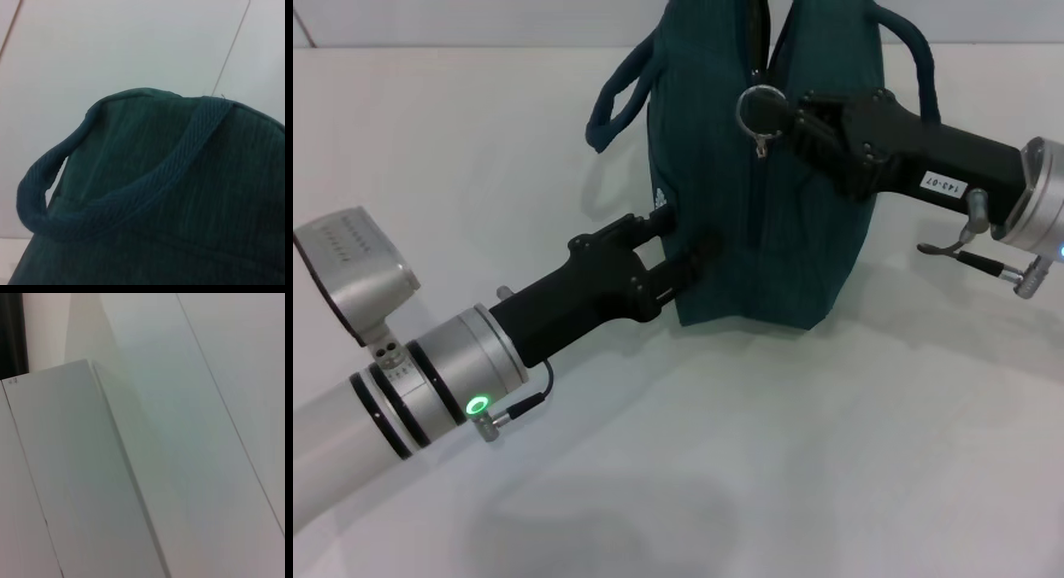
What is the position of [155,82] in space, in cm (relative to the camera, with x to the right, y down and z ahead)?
(1.9, -8.7, 52.4)

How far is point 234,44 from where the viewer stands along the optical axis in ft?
2.058

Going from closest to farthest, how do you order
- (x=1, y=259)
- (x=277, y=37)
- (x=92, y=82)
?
(x=1, y=259) → (x=92, y=82) → (x=277, y=37)

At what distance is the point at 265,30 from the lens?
0.677 m

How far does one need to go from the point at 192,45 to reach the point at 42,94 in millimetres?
255

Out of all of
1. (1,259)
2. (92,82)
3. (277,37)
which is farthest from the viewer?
(277,37)

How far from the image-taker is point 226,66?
0.632m

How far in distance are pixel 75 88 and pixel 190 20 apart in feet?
0.697

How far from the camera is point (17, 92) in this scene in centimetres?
39.0

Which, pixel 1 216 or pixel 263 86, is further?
pixel 263 86

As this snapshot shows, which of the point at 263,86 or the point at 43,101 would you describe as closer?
the point at 43,101

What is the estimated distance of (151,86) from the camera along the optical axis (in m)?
0.522

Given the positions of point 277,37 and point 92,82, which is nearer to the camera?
point 92,82

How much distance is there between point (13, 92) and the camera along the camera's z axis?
0.387 metres

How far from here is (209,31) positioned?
57.0cm

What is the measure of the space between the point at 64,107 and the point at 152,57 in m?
0.150

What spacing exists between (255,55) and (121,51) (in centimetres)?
32.7

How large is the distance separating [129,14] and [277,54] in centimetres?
40.4

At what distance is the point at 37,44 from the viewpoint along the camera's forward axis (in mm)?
389

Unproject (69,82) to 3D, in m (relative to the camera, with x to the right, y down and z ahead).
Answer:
(-0.085, -0.070, 0.429)

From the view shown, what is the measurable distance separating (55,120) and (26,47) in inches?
3.53

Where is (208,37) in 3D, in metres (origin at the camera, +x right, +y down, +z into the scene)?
(0.105, -0.167, 0.573)

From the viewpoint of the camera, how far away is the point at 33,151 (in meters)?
0.424
